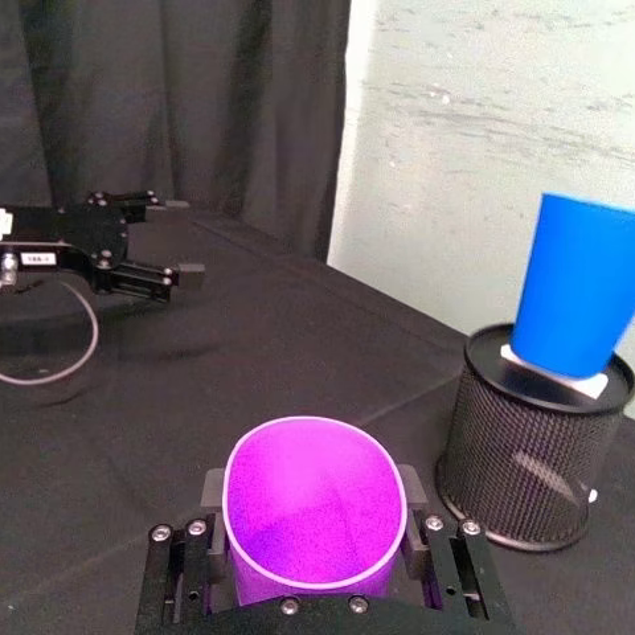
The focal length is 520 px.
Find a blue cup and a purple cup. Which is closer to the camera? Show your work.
Blue cup: at (599, 257), depth ≈ 22.9 cm
Purple cup: at (315, 508), depth ≈ 17.0 cm
Depths: 17.0 < 22.9
Closer: purple cup
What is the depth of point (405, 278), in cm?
93.3
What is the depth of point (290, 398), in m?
0.403
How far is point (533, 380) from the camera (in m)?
0.263
